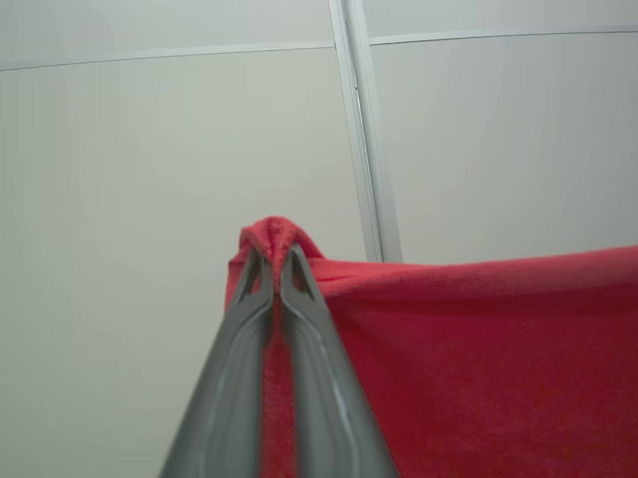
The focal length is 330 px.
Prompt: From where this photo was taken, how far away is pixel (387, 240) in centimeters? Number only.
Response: 66.0

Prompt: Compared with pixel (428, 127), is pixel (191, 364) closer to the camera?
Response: yes

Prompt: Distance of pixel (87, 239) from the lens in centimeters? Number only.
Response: 54.1

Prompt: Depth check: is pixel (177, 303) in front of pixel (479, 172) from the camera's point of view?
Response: yes

